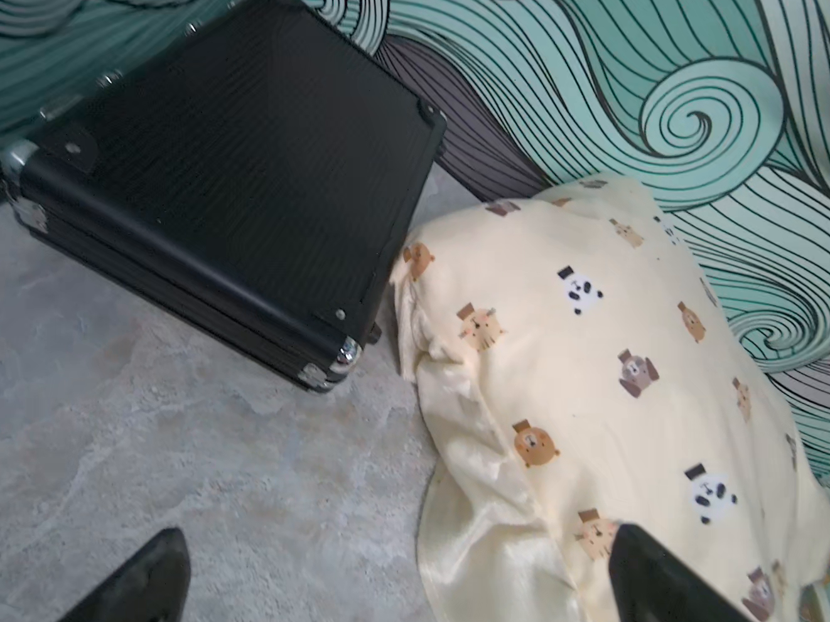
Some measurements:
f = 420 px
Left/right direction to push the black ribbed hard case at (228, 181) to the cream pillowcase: right.
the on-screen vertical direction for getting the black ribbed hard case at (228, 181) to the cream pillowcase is down
